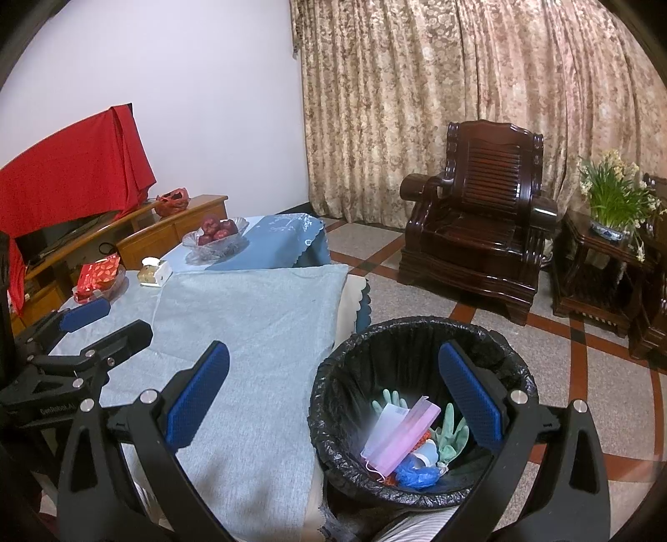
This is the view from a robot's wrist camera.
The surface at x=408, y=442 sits 15.0 inches from the camera.
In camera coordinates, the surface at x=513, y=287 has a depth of 39.5 inches.
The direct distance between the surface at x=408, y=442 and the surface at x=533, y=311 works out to 46.6 inches.
